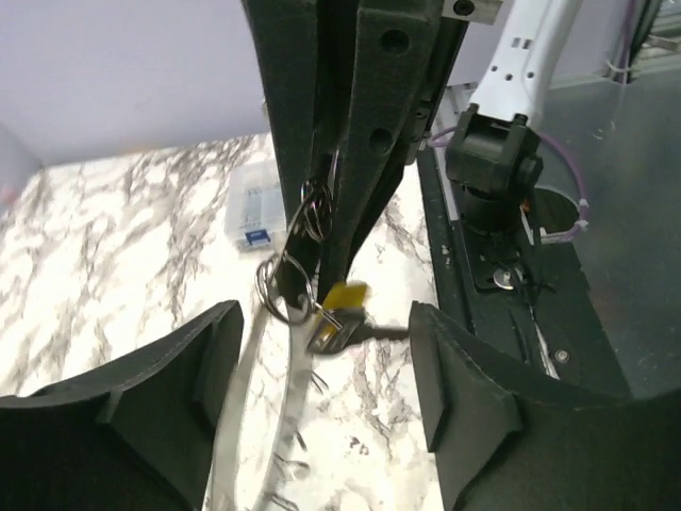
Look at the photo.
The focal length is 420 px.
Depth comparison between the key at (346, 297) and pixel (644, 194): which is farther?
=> Pixel (644, 194) is farther.
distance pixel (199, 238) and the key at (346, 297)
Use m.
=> Best guess: 0.460 m.
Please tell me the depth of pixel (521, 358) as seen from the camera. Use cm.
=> The depth is 40.3 cm.
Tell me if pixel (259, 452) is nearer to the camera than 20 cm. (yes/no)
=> No.
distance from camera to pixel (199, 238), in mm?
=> Maybe 587 mm.
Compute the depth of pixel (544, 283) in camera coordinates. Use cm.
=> Looks like 44.4 cm.
